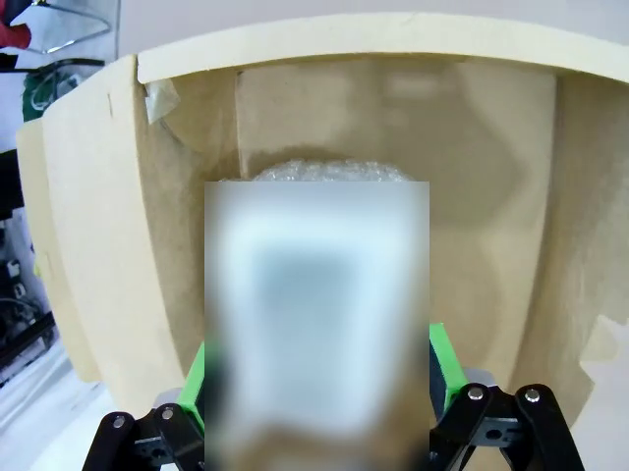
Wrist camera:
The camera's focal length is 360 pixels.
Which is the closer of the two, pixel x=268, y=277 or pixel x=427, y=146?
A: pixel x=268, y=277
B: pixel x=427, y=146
A
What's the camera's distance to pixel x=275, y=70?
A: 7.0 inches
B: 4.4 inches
A
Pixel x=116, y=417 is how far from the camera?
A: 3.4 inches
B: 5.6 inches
A
